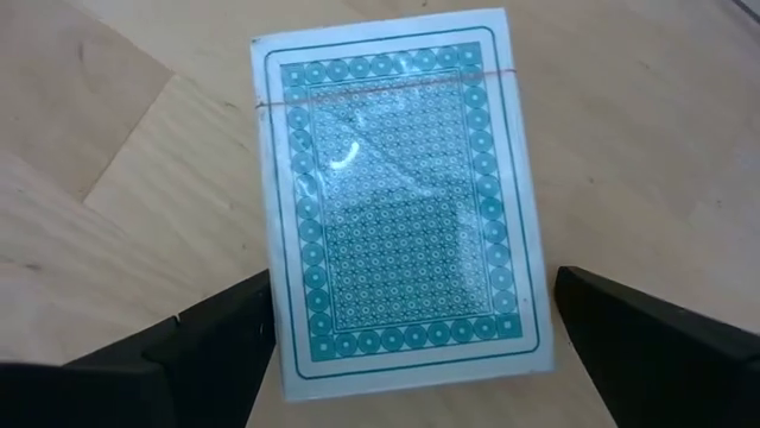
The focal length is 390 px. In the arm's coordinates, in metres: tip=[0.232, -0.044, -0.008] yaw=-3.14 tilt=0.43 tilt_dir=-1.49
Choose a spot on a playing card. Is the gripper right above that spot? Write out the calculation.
Playing card: pixel (407, 259)
Where the gripper would land: (419, 280)
Error right in the picture ≈ -0.003 m
Error up in the picture ≈ 0.007 m
Picture right, in the arm's axes = (cos(yaw), sin(yaw)) = (cos(-3.14), sin(-3.14)) = (-1.000, -0.002)
Picture up, in the arm's axes = (-sin(yaw), cos(yaw)) = (0.002, -1.000)
Move = error right · picture right + error up · picture up = -0.003 · (-1.000, -0.002) + 0.007 · (0.002, -1.000) = (0.003, -0.007) m
Goal = tip + move = (0.232, -0.044) + (0.003, -0.007) = (0.235, -0.051) m
Length of the move = √(0.003² + (-0.007)²) = 0.008 m
Lined up (within 0.02 m)? 0.008 < 0.02, so yes
